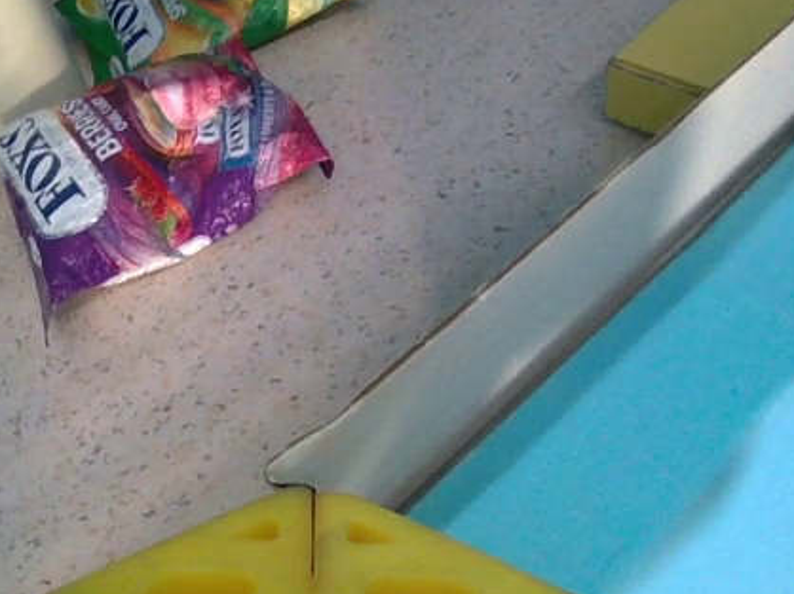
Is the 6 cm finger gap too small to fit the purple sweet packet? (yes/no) Yes.
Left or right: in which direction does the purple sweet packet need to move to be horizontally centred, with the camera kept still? Right.
